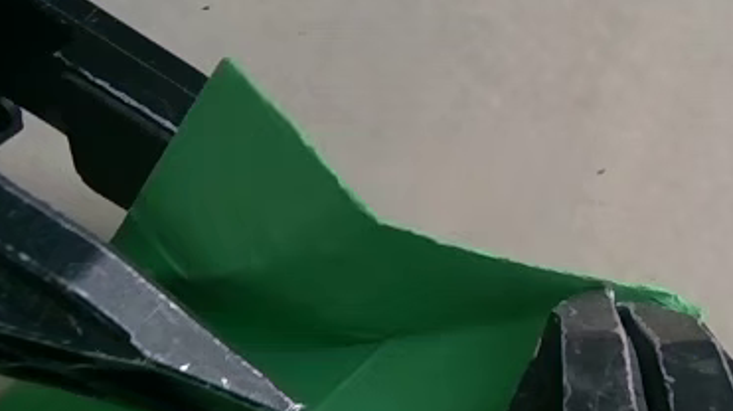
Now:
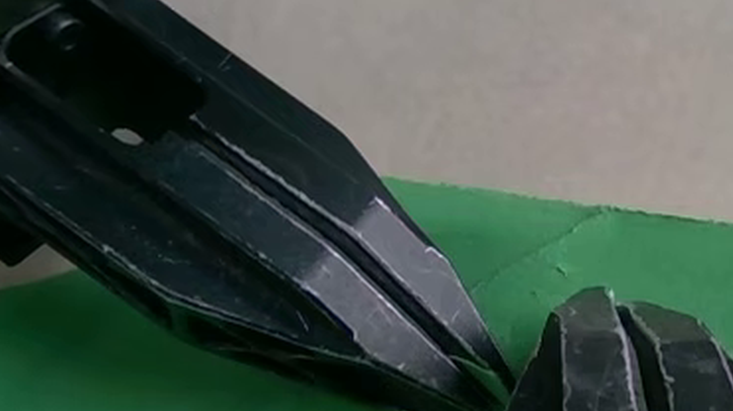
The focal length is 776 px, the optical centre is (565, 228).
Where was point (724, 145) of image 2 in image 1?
[562, 212]
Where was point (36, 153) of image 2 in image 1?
out of view
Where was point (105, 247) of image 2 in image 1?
out of view
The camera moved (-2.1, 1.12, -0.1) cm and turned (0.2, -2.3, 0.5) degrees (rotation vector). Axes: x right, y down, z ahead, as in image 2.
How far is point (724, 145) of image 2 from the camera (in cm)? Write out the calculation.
Match in image 1: (562, 212)
Lens distortion: small
With the camera's turn undone = (562, 212) rotated by (-0.2, 2.3, -0.5) degrees = (593, 215)
Shift in x = 593 - 724 = -131 px
Pixels from centre = 593 - 565 = 28 px
Depth = (focal length * move right - pixels from centre * move ahead) / shift = (776 * (-2.1) - 28 * (-0.1)) / (-131) = (-1629.6 - (-2.8)) / (-131) = -1626.8 / (-131) = 12.4 cm
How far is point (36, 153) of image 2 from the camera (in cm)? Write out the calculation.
Match in image 1: out of view, so can't triangulate
Estimated depth ≈ 9.2 cm
